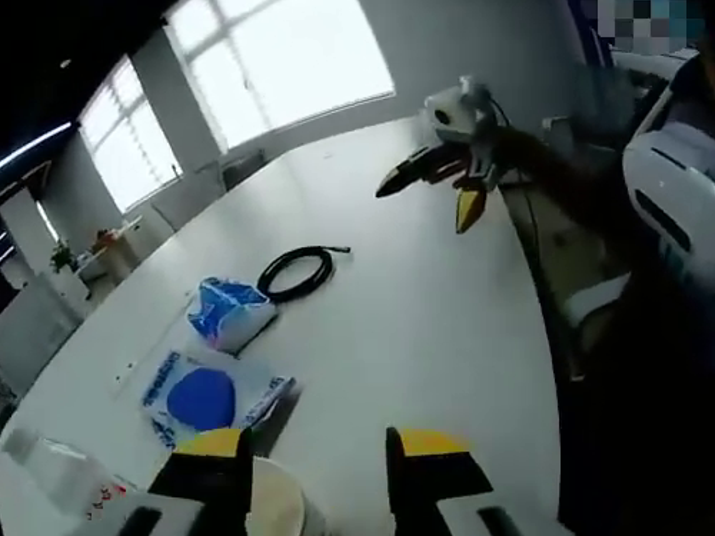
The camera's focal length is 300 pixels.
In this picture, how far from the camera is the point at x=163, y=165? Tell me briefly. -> 3.02 m or so.
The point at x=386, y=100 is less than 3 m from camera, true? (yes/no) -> Yes
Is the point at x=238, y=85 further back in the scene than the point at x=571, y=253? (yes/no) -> Yes
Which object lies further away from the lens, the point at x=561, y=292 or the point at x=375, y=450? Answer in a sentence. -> The point at x=561, y=292 is the farther one.
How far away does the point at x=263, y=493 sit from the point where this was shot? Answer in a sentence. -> That's 0.12 m.
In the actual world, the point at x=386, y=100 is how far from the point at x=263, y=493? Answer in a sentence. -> I'd say 2.41 m.
